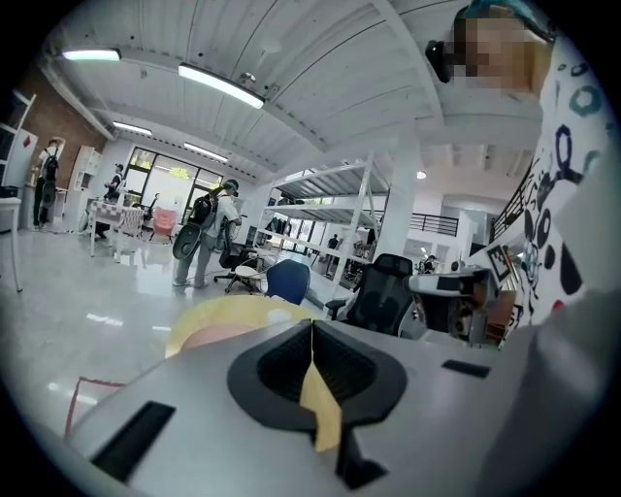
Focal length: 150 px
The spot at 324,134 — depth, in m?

2.22 meters

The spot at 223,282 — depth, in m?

2.23 meters

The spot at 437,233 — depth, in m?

5.60 meters

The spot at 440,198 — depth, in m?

5.64 meters

